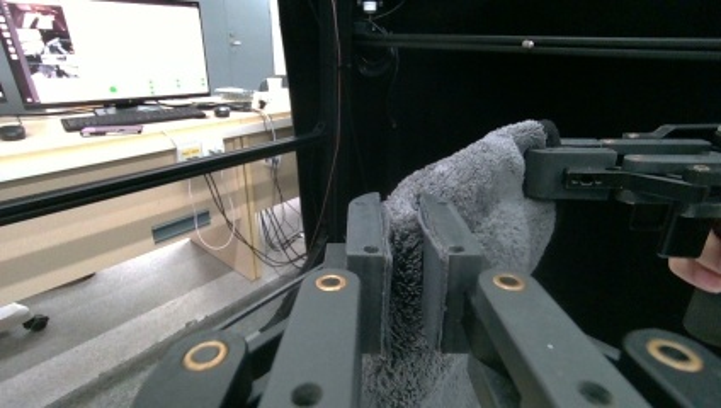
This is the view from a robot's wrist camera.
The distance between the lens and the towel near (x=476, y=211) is 14.7 centimeters.
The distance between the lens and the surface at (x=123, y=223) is 120.6 centimeters.
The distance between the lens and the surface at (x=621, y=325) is 105.7 centimeters.
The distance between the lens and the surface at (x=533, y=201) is 18.3 centimeters.
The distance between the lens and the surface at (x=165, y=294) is 158.3 centimeters.
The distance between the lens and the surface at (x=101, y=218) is 115.5 centimeters.
